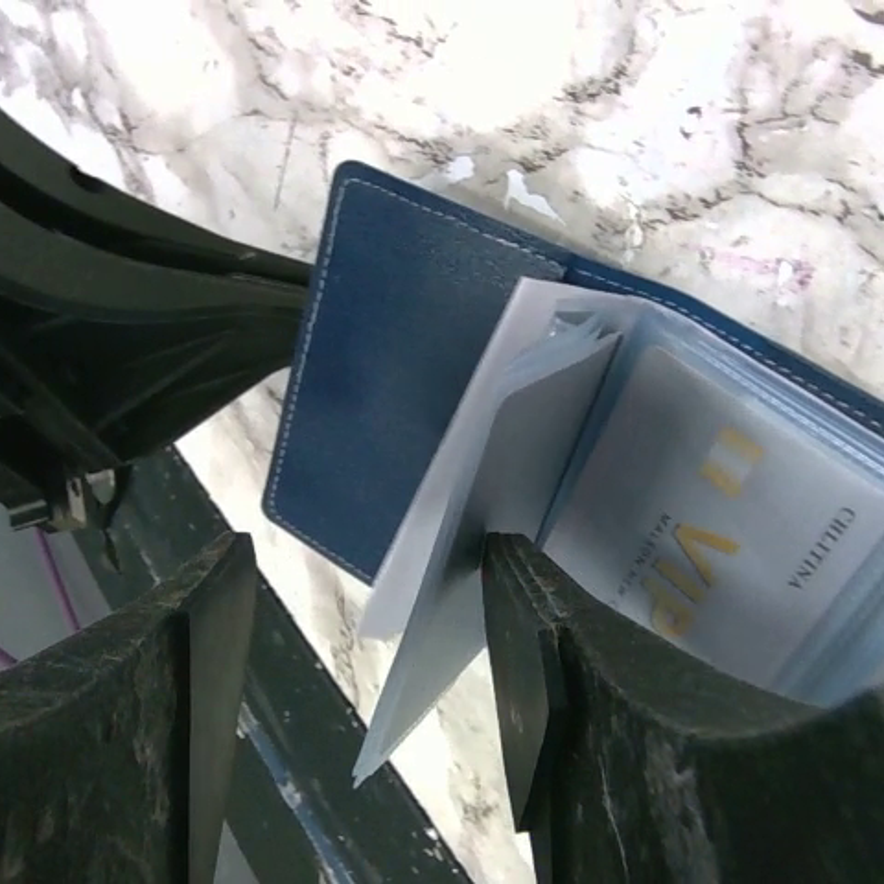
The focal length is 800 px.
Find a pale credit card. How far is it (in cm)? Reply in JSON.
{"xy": [724, 523], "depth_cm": 15.3}
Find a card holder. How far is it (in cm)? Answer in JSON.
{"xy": [420, 266], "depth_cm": 17.9}
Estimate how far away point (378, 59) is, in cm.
21.8
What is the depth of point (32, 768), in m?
0.06
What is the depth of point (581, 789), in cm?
7.6
